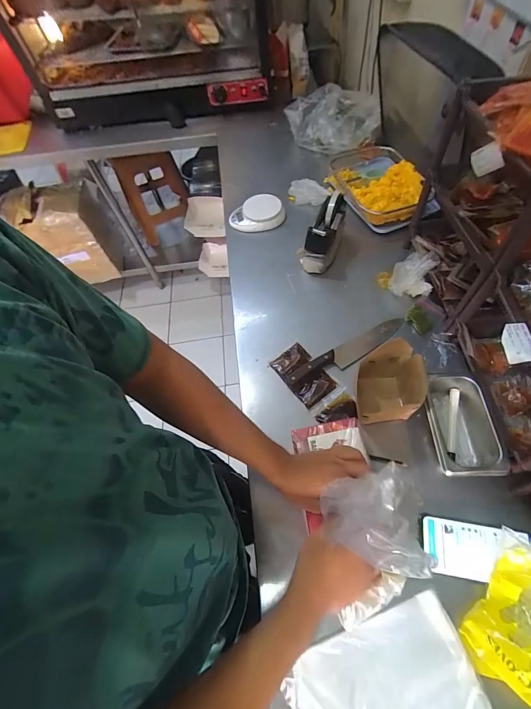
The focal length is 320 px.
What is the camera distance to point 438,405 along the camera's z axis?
1.914 feet

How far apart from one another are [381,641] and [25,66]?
6.597ft

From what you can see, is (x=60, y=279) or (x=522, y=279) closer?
(x=60, y=279)

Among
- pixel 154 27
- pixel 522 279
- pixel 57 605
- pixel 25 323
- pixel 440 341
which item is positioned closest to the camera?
pixel 57 605

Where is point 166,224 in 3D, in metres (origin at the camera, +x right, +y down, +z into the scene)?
(-0.651, -0.898, 2.235)

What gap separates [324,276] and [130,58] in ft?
4.575

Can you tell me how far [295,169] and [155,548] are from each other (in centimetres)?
117.8

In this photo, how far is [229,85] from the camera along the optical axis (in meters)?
1.325

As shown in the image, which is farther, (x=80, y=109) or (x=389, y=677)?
(x=80, y=109)

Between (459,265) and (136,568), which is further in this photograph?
(459,265)

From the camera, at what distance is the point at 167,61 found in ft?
4.448

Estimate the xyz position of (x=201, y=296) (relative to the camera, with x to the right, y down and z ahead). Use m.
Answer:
(-0.388, -0.384, 2.109)

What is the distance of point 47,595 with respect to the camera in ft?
0.612

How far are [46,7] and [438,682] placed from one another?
237.7 cm

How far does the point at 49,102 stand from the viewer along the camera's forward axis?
4.536 feet

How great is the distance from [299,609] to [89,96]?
1.913m

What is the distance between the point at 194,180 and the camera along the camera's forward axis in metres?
2.146

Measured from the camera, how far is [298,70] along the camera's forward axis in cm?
133.2

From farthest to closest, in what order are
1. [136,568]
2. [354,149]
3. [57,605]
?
[354,149] → [136,568] → [57,605]

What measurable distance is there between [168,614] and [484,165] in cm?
69.6

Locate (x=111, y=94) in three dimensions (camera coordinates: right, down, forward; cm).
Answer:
(-64.9, -113.3, 142.6)

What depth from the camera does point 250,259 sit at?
88.1cm

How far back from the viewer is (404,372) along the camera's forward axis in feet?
1.988
